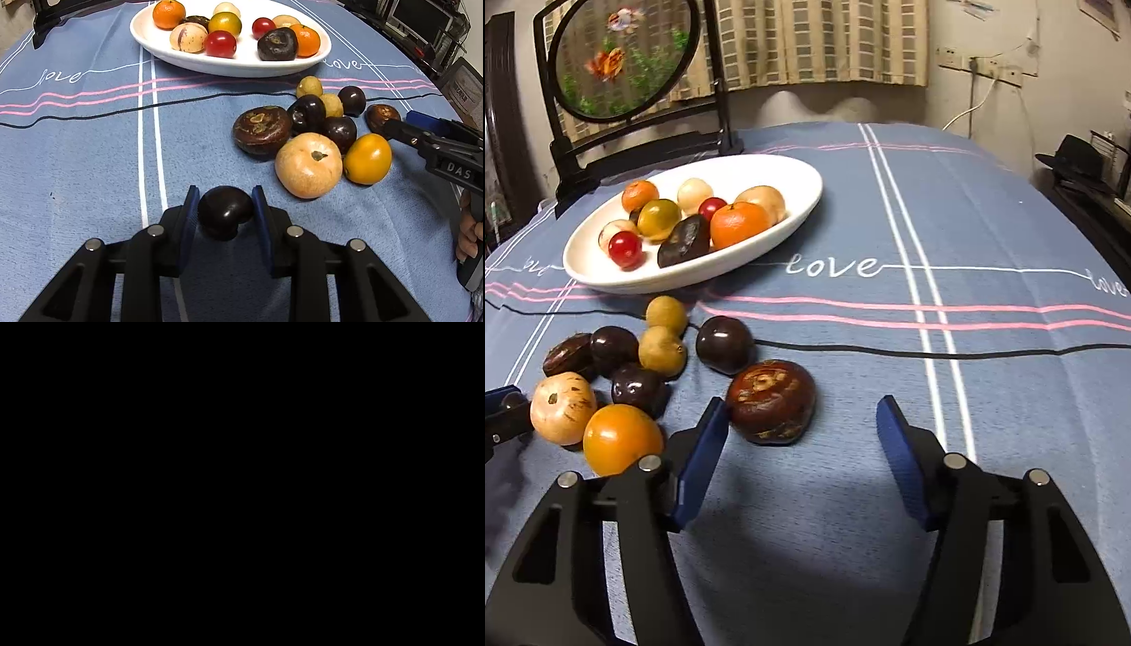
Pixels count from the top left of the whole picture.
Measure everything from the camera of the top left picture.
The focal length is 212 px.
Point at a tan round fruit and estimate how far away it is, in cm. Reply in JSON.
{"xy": [308, 165], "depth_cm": 11.7}
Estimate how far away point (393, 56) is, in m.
0.295
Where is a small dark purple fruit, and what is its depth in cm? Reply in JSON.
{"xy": [225, 214], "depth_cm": 10.2}
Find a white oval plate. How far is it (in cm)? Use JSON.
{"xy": [156, 46], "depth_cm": 16.9}
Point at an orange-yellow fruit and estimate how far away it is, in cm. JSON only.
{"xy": [367, 158], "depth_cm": 12.4}
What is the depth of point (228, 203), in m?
0.105
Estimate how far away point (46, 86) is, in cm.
17.7
